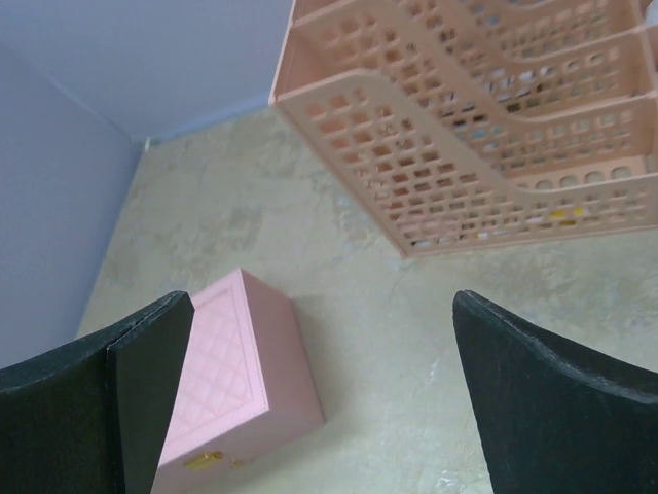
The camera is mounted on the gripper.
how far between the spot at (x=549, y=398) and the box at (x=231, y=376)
Approx. 40.2 cm.
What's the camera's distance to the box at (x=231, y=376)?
Approx. 44.9 cm.
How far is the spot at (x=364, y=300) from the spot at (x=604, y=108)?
Approx. 31.0 cm.
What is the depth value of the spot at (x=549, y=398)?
Approx. 8.6 cm.
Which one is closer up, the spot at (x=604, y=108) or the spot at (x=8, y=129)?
The spot at (x=604, y=108).
